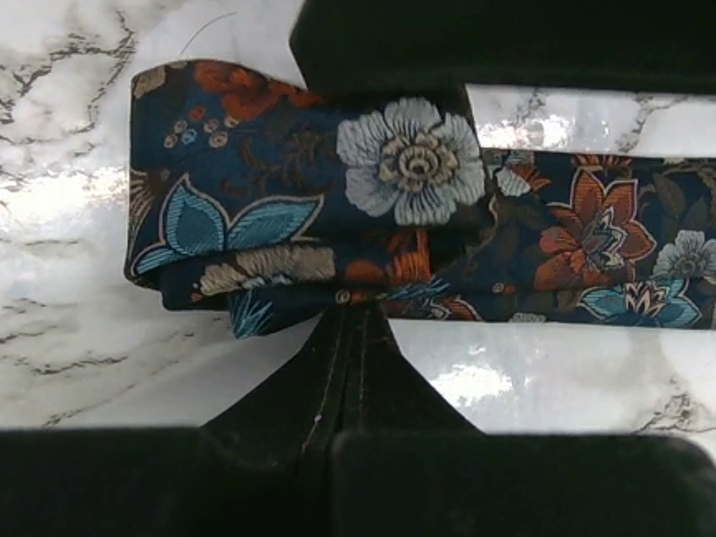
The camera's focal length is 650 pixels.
Camera distance of pixel 481,52? Round it.
Approx. 10 cm
How far away from the viewer does pixel 561,103 sit? Round it.
Approx. 17 cm
Note to self: check how much farther pixel 516,383 is from the camera than pixel 529,67. Round it.
Approx. 8 cm
At what distance from the camera does pixel 67,178 appear? Round it.
Approx. 14 cm
